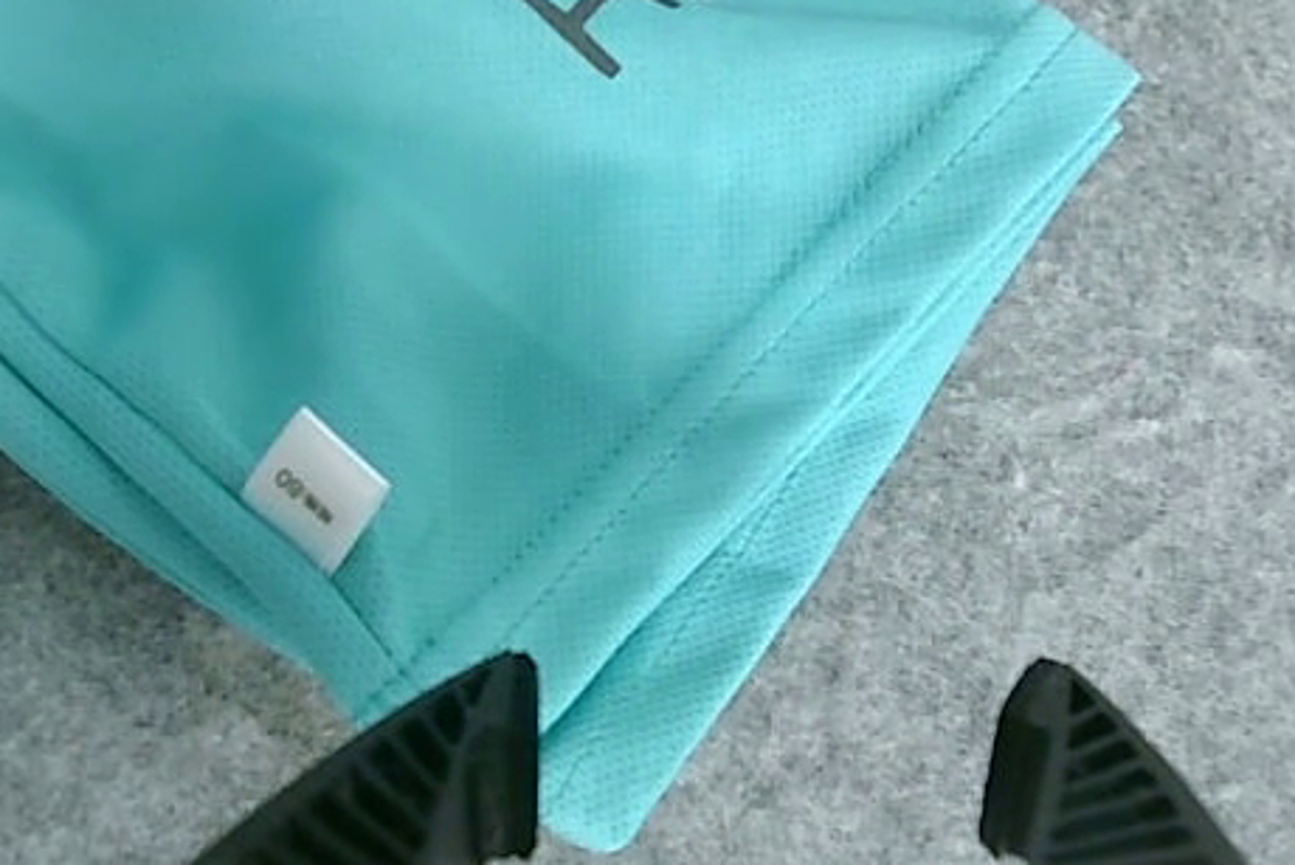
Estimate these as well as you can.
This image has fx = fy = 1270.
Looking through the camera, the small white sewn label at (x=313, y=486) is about seventeen centimetres away.
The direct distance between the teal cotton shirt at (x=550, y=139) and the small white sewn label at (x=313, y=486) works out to six centimetres.
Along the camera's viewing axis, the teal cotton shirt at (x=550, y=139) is seventeen centimetres out.
